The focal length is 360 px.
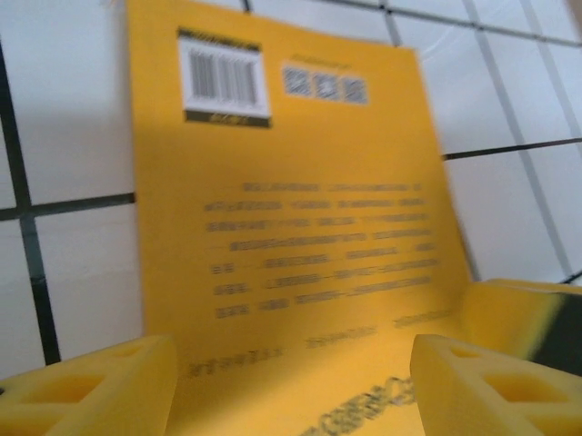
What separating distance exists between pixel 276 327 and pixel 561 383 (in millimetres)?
82

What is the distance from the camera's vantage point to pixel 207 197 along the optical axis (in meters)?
0.126

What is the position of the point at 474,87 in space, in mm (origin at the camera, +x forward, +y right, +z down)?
(251, 130, -93)

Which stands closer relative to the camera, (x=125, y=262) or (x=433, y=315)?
(x=125, y=262)

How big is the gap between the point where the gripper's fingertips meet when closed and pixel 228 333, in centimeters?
3.3

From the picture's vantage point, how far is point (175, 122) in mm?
127

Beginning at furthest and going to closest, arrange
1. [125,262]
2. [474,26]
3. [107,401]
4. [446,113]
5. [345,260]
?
1. [474,26]
2. [446,113]
3. [345,260]
4. [125,262]
5. [107,401]

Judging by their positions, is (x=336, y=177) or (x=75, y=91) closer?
(x=75, y=91)

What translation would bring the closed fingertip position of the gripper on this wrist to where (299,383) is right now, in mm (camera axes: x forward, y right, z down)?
(31, 2, 23)

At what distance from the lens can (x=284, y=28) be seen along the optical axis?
16.2 centimetres

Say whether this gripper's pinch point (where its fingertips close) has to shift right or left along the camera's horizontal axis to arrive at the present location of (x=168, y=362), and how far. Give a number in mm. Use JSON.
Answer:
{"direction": "left", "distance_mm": 32}

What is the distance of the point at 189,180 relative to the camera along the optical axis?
125 millimetres

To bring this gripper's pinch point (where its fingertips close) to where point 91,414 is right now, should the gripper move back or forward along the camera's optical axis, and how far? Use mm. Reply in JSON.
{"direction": "back", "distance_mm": 36}

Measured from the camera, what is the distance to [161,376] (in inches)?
3.36

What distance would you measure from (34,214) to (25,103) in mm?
38

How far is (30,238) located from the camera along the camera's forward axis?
10.9cm

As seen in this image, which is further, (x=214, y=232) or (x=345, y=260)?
(x=345, y=260)

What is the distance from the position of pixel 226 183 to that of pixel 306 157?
0.126 feet

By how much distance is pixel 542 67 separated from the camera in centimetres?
31.4

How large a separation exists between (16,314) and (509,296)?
158 mm

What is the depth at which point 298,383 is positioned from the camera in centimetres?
12.5

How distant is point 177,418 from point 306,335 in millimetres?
49

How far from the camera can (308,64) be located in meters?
0.164

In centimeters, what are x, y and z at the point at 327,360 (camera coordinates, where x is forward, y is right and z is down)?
(13.2, 1.4, 5.2)

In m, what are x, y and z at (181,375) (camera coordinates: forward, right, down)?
(0.109, -0.033, 0.048)

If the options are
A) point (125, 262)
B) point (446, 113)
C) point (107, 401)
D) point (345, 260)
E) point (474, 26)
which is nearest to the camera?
point (107, 401)

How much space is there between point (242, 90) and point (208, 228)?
2.32 inches
